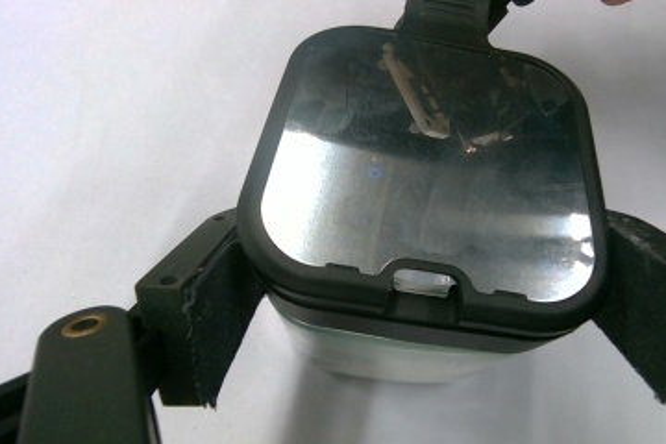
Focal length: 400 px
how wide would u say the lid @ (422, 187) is Around 7.1 centimetres across.
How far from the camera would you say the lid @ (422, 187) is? 8.0 centimetres, roughly.
